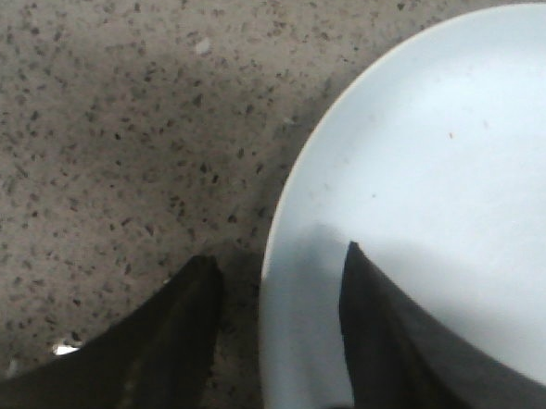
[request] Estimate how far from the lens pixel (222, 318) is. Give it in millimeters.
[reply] 134
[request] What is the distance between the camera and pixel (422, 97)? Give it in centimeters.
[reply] 14.0
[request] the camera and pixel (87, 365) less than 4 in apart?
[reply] yes
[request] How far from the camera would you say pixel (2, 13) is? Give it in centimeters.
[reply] 13.9
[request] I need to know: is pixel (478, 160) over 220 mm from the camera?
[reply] no
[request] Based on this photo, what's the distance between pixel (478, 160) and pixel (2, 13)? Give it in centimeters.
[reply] 15.8
